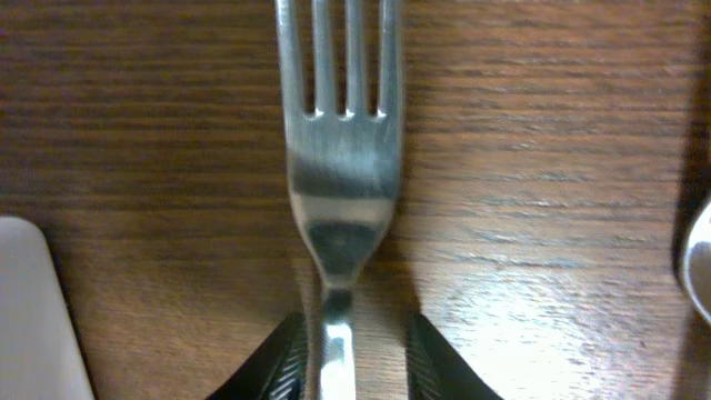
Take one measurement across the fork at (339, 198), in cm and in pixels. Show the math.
True span: about 2.5 cm
Opposite edges: (291, 200), (397, 197)
Apparent span = sqrt((397 - 291)^2 + (200 - 197)^2) = 106 px
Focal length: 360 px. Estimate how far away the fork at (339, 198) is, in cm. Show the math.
Distance from the camera = focal length * true span / apparent span = 360 * 2.5 / 106 = 8.5 cm
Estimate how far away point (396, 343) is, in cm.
9.9
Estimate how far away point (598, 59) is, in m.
0.076
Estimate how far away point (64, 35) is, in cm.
8.3
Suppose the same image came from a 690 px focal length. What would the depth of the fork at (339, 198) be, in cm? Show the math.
Distance from the camera = focal length * true span / apparent span = 690 * 2.5 / 106 = 16.3 cm
